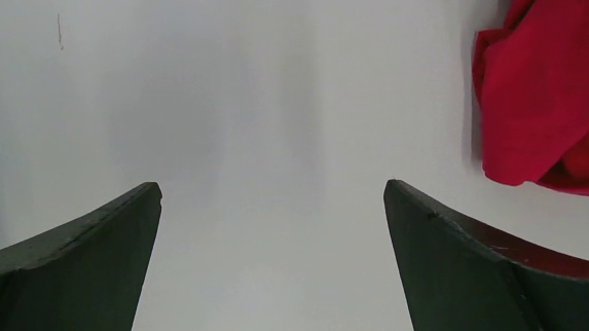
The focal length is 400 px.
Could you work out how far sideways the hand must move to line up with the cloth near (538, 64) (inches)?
Close to 7.9 inches to the right.
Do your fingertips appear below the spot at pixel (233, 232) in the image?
No.
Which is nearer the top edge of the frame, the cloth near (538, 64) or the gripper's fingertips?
The cloth near (538, 64) is closer to the top edge than the gripper's fingertips.
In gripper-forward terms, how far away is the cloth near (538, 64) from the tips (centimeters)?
About 15.6 centimeters along the axis.
